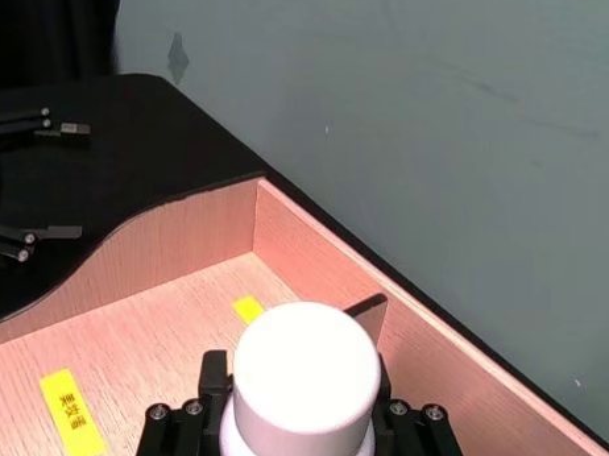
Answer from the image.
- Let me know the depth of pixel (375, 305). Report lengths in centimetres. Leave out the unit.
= 23.9
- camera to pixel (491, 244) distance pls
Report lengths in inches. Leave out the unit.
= 15.6
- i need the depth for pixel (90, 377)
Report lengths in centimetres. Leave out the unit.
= 24.4
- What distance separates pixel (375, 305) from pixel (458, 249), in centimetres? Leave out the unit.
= 20.8
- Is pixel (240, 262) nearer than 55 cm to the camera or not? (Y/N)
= Y
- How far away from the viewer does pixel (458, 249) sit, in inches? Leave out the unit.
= 16.7
